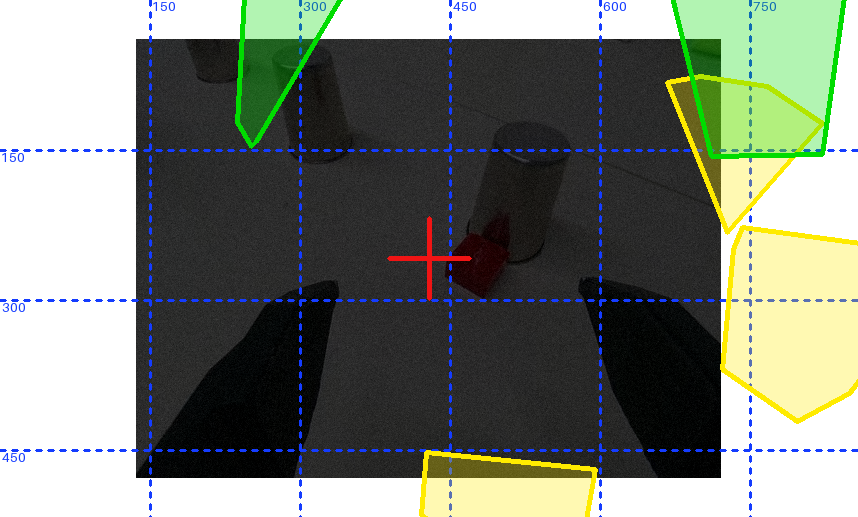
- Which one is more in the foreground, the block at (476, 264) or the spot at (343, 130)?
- the block at (476, 264)
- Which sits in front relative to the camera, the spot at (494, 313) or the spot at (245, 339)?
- the spot at (245, 339)
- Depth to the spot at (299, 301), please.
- 8.0 cm
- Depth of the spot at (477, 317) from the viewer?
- 21.2 cm
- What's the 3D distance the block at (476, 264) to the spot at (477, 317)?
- 3.1 cm
